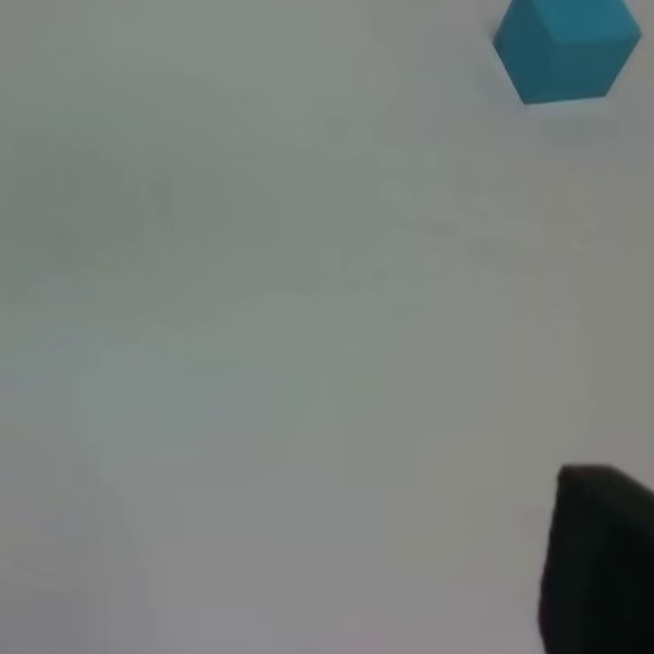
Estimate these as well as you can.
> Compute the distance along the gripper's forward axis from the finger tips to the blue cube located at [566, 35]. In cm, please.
33.7 cm or so.
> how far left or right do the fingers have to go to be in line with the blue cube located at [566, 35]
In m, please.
That's 0.160 m to the right.
